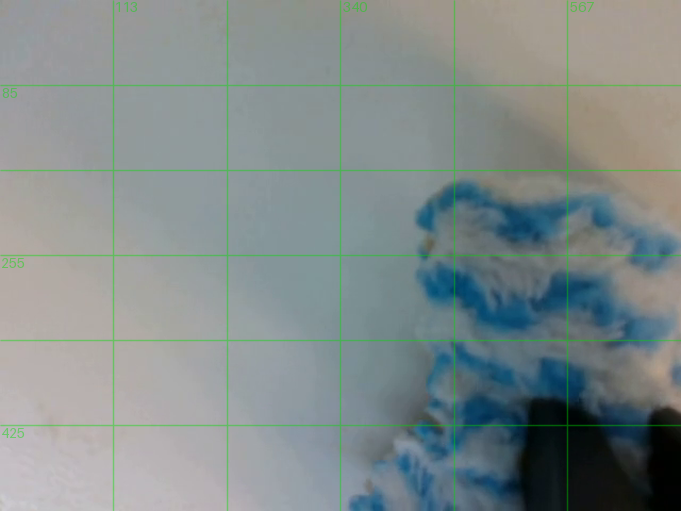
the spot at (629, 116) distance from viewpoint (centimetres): 14.4
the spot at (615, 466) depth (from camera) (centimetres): 8.8
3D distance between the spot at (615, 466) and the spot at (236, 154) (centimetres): 10.5
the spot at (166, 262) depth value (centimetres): 16.0
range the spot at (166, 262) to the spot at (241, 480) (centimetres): 5.9
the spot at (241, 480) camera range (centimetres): 16.6
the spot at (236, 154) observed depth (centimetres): 15.4
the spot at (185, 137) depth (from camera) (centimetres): 15.5
